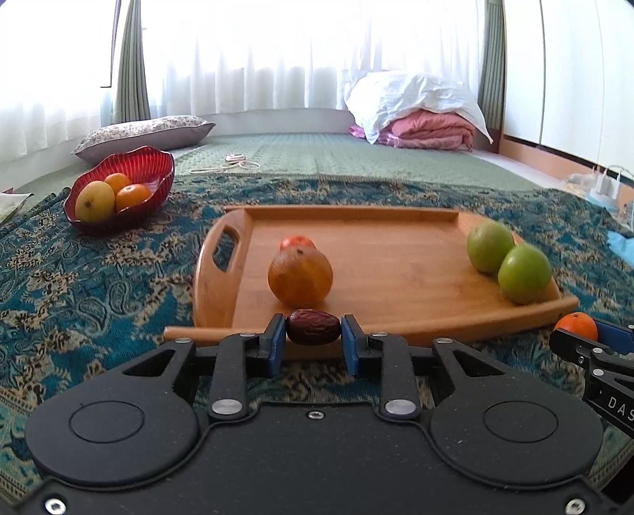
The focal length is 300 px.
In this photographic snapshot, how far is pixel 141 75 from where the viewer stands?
1.27 meters

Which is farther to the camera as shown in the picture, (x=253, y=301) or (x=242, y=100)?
(x=242, y=100)

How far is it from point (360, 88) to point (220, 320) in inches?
61.32

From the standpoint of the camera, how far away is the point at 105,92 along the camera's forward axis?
3.899 ft

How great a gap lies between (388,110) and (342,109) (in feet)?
1.33

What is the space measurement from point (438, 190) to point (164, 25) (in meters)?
1.81

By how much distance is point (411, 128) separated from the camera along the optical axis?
1.25 meters

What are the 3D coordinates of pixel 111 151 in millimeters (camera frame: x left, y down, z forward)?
(908, -436, 1032)

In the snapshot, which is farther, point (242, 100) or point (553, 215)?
point (242, 100)

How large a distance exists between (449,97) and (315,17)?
0.89 meters

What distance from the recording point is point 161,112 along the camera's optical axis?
4.935 feet

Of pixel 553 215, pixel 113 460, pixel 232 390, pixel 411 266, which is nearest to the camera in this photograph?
pixel 113 460

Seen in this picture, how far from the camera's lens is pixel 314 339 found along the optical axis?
14.5 centimetres

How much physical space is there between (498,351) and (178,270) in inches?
12.52

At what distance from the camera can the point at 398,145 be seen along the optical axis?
1.31 meters

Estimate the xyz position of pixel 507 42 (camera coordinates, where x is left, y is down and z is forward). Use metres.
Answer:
(-1.189, -1.287, 1.193)

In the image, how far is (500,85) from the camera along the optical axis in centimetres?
138.2

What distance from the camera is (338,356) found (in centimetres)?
19.9

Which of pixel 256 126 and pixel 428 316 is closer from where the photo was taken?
pixel 428 316

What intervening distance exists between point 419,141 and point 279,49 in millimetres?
942

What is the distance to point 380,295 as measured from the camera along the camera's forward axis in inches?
10.44

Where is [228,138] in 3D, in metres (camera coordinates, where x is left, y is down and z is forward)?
(0.473, -0.608, 1.481)

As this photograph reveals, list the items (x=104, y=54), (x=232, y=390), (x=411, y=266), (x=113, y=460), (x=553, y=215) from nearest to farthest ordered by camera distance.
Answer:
(x=113, y=460) < (x=232, y=390) < (x=411, y=266) < (x=553, y=215) < (x=104, y=54)
